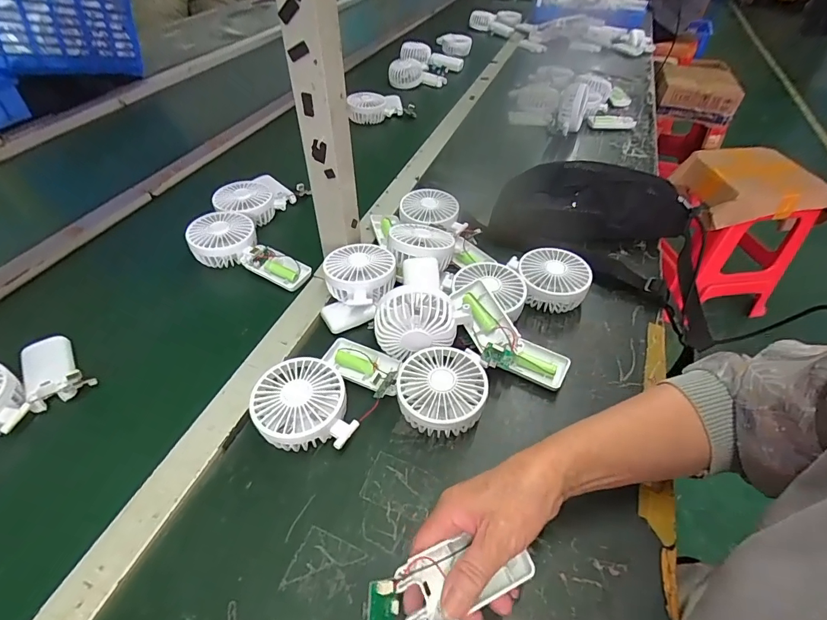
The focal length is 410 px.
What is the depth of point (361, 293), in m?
0.486
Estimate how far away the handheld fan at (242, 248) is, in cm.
57.9
